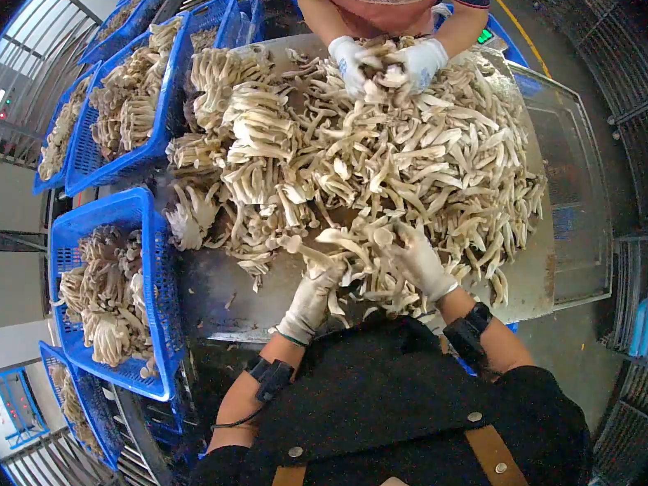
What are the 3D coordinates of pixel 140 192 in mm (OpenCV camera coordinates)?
(-378, -107, 417)

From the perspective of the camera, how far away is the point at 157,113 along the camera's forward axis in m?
0.44

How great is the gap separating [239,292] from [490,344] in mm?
521

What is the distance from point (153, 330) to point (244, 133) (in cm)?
42.7

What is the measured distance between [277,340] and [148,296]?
0.926 ft

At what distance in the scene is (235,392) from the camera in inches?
12.84

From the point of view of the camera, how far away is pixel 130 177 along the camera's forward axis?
487 millimetres

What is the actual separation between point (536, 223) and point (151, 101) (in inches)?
42.54

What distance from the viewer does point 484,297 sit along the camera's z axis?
1.702ft

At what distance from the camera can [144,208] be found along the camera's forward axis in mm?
420

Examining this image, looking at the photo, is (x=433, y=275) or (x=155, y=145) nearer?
(x=433, y=275)

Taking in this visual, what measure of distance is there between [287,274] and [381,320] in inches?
9.33

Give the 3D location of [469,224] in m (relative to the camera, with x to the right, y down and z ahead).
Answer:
(0.305, -0.040, 0.471)

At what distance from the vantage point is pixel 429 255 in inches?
13.57

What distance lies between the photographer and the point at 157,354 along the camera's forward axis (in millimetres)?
404

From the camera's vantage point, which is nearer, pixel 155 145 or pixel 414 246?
pixel 414 246

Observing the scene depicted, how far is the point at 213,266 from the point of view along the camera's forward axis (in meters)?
0.56

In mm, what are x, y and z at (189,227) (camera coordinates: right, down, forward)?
(-296, -37, 502)

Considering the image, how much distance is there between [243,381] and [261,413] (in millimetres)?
71

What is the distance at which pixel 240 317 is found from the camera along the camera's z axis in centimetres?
56.6
